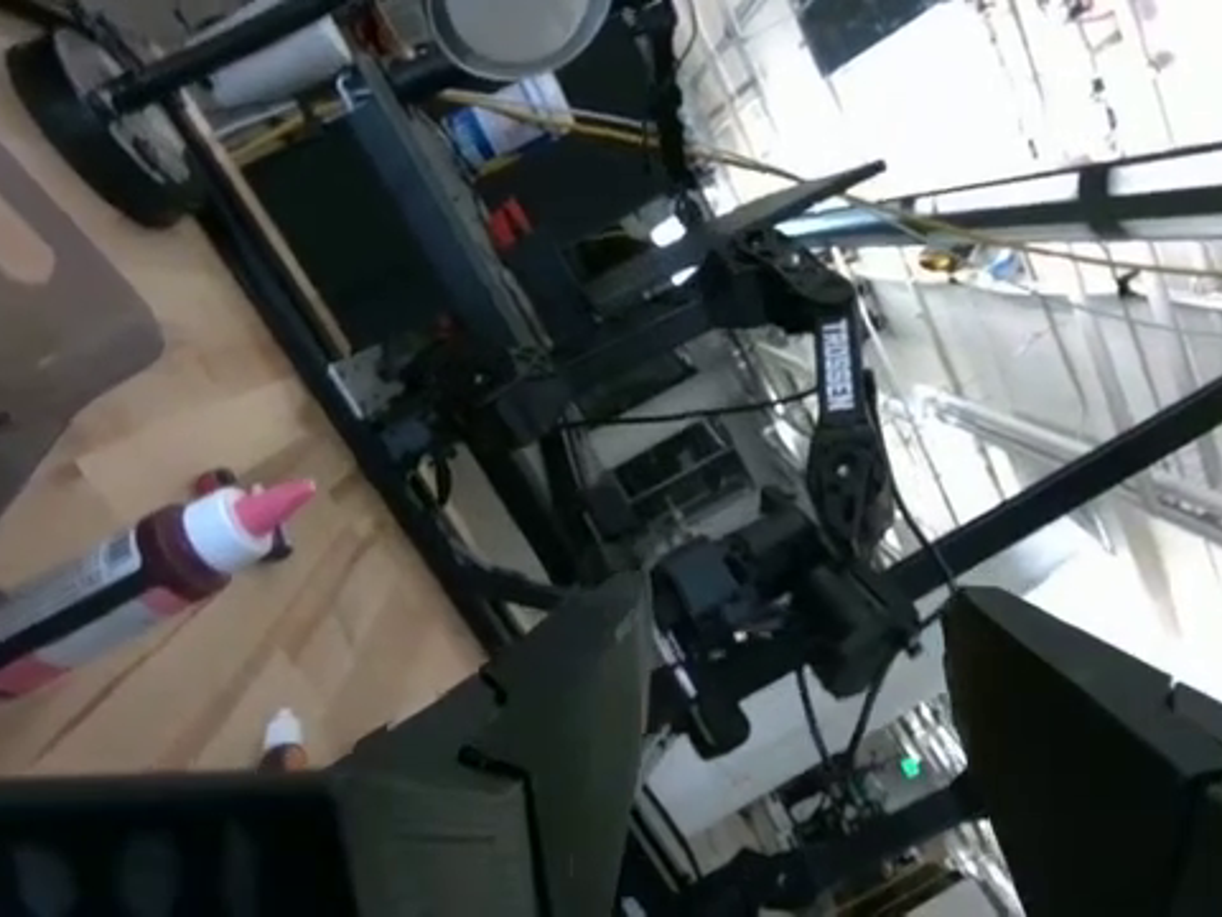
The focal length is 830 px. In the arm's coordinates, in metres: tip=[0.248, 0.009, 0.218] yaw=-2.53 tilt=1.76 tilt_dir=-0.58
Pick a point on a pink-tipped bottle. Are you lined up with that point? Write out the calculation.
Pink-tipped bottle: at (166, 564)
Where the gripper would land if lowered vertically: left of the image
Error right in the image ≈ -0.093 m (as if seen from straight overhead; perspective puts the point's pixel right of the landing spot)
Error up in the image ≈ 0.168 m
Image right, in the arm's axes = (cos(yaw), sin(yaw)) = (cos(-2.53), sin(-2.53)) = (-0.819, -0.574)
Image up, in the arm's axes = (-sin(yaw), cos(yaw)) = (0.574, -0.819)
Move = error right · image right + error up · image up = -0.093 · (-0.819, -0.574) + 0.168 · (0.574, -0.819) = (0.173, -0.084) m
Goal = tip + move = (0.248, 0.009) + (0.173, -0.084) = (0.421, -0.075) m
Length of the move = √(0.173² + (-0.084)²) = 0.192 m
Lined up (within 0.02 m)? 0.192 ≥ 0.02, so no
